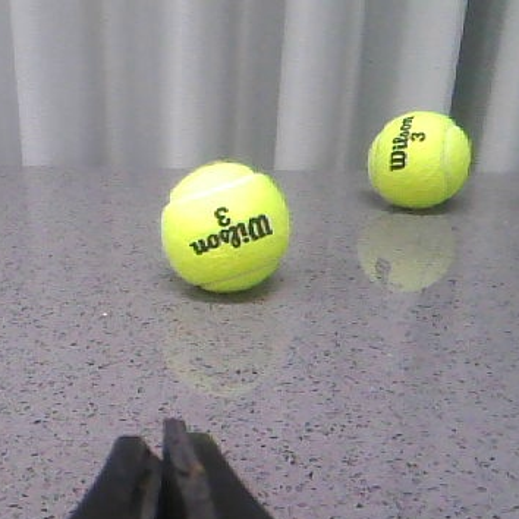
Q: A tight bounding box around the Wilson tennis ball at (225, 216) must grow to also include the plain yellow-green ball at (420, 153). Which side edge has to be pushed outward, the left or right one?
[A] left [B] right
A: [B]
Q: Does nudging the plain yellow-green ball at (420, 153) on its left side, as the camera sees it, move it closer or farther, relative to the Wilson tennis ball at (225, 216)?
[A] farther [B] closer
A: [A]
